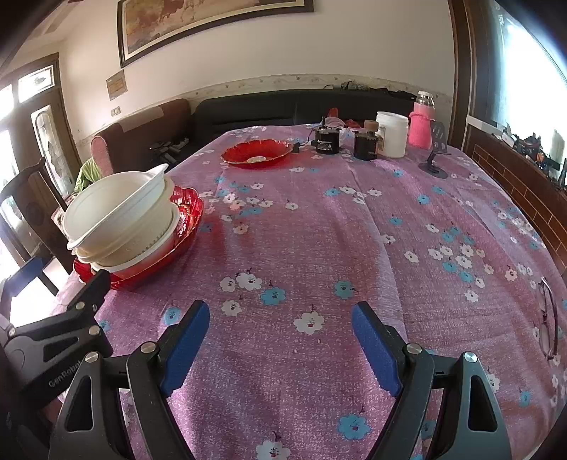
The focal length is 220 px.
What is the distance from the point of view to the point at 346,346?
0.161 meters

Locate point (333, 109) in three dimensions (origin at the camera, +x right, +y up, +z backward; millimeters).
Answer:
(322, 809, -1091)

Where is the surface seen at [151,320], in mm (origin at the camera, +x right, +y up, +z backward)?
(-131, -78, -185)

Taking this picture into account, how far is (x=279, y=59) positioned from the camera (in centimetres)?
124.3

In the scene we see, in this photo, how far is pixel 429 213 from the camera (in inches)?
11.33

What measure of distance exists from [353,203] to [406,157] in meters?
0.306

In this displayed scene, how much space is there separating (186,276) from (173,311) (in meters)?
0.048

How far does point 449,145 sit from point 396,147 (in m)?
1.430

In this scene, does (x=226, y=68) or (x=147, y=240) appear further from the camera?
(x=226, y=68)

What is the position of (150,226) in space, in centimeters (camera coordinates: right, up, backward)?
(-12.6, 1.7, -18.4)

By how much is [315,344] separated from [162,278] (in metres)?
0.182

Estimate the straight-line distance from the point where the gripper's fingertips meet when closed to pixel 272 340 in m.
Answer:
0.062

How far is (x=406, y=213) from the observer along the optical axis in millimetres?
289

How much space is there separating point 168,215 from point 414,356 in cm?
23.8

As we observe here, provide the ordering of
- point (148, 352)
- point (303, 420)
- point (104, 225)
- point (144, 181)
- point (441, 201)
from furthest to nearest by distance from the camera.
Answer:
1. point (441, 201)
2. point (144, 181)
3. point (104, 225)
4. point (303, 420)
5. point (148, 352)

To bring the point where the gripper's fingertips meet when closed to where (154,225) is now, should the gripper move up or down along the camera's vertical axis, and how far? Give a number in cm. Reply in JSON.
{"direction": "up", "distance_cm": 5.5}

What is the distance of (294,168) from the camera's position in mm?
411

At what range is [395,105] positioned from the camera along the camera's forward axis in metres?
1.147

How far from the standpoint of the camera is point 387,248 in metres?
0.240

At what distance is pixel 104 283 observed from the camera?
11.9cm

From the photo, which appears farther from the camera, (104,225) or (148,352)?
(104,225)

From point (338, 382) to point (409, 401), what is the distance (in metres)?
0.110

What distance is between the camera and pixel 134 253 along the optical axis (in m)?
0.178

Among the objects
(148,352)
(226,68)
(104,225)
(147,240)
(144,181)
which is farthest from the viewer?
(226,68)

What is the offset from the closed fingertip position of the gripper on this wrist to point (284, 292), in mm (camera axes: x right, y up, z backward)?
(3, -11, -79)

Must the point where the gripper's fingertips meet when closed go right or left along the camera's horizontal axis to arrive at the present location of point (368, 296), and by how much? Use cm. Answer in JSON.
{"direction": "right", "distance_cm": 8.3}

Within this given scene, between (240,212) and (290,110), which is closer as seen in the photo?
(240,212)
